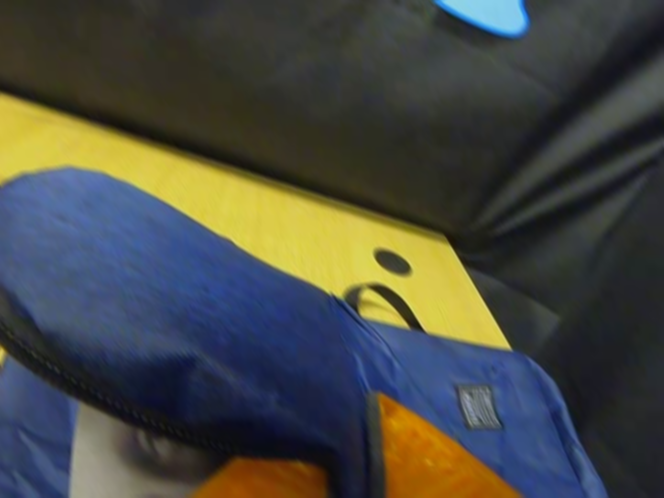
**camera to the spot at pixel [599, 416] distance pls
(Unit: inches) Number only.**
26.9

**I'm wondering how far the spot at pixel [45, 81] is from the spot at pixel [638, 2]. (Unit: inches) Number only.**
34.8

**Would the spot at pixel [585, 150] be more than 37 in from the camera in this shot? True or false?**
False

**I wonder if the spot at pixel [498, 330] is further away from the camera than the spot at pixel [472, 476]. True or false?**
True

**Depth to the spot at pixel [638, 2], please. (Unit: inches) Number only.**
17.5

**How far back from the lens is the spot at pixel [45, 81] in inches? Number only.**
18.4

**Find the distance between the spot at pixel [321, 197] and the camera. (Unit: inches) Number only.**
24.8

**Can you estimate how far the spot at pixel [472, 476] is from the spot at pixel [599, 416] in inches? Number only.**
32.3

